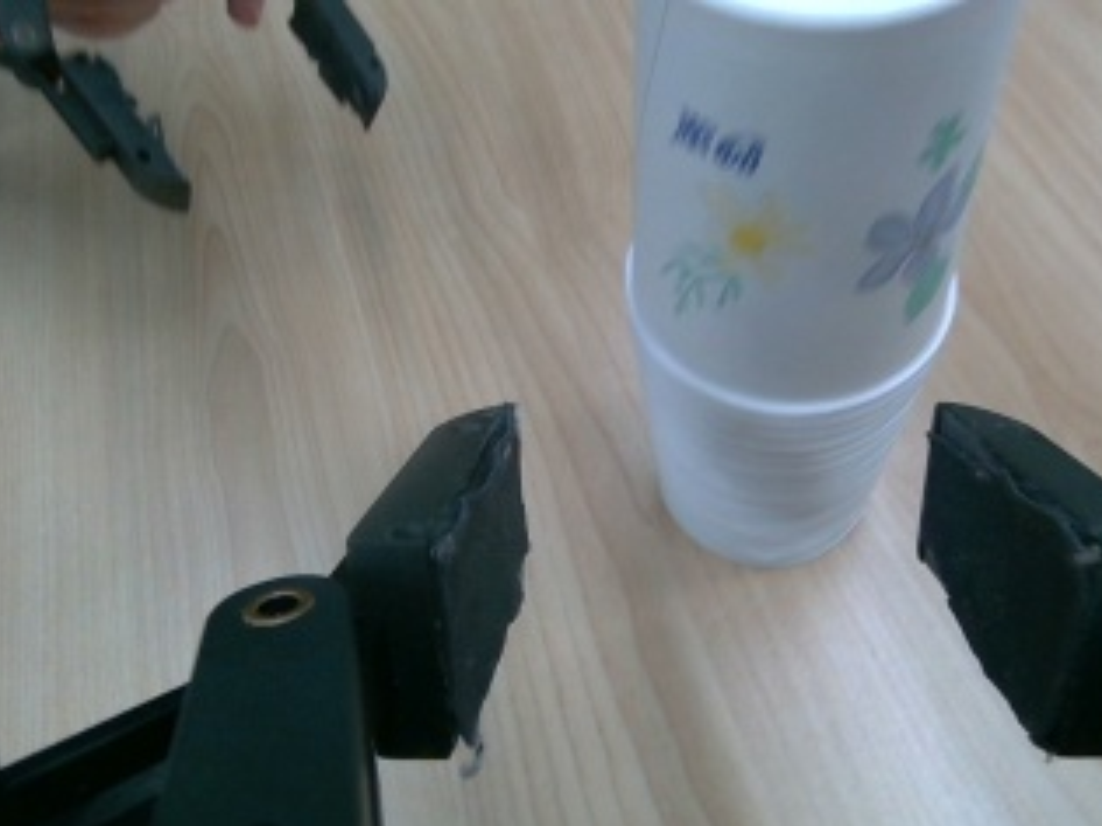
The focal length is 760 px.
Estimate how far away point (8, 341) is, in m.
0.317
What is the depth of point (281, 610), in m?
0.068
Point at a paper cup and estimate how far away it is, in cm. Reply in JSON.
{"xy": [771, 463], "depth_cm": 17.8}
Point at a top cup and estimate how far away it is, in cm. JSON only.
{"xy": [816, 99], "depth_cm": 10.3}
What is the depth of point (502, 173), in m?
0.340
